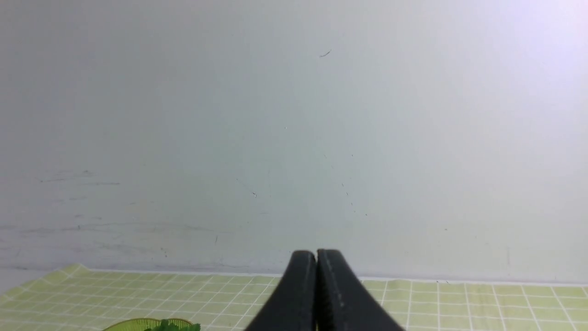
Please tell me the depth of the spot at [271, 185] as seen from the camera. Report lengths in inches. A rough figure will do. About 34 in.
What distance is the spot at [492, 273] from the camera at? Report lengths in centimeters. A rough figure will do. About 78 cm.
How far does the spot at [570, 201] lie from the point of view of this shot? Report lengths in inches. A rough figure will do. About 28 in.
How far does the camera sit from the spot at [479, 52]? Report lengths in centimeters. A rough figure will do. About 70 cm.
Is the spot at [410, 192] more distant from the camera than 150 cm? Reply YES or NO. NO.
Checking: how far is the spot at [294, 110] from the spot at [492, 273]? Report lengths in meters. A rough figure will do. About 0.48 m.
